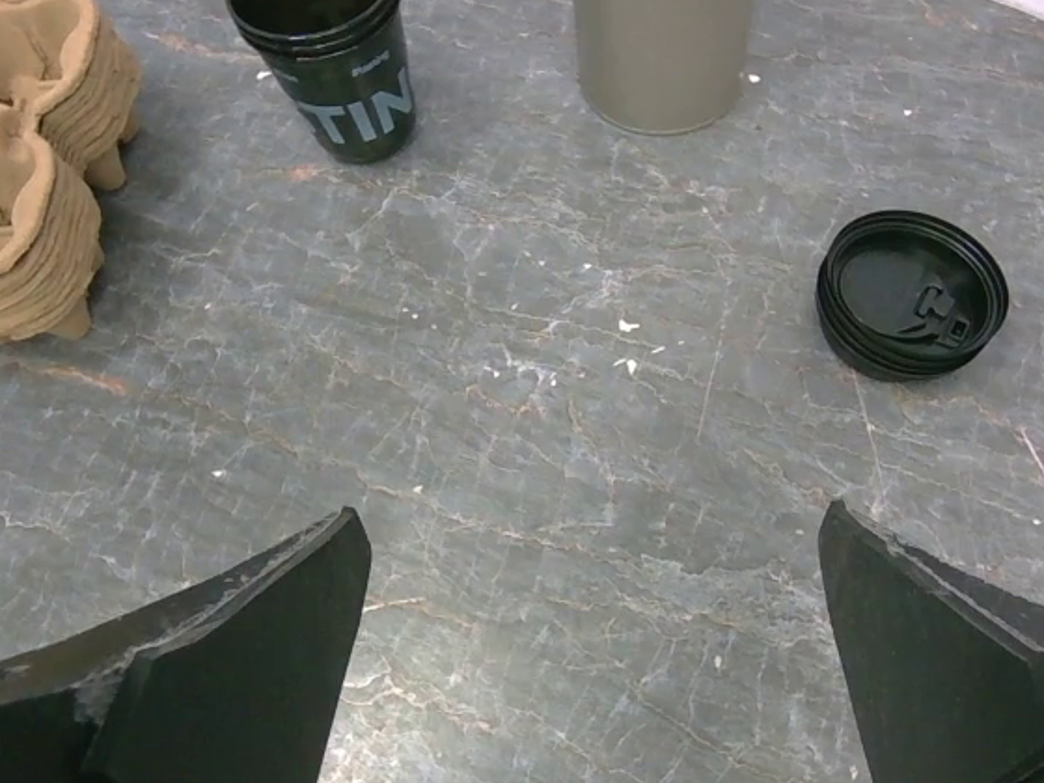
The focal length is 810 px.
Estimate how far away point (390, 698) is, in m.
0.365
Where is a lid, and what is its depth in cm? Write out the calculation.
Location: (914, 293)
Opposite edges: (817, 295), (1007, 295)
Span in the image = 1007 - 817 = 190 px
Actual span ≈ 9.5 cm
Distance = focal length × actual span / span in the image = 810 × 9.5 / 190 = 40.5 cm
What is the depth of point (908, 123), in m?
0.495
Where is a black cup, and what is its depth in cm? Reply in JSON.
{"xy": [327, 38], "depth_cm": 40.9}
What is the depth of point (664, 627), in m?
0.374
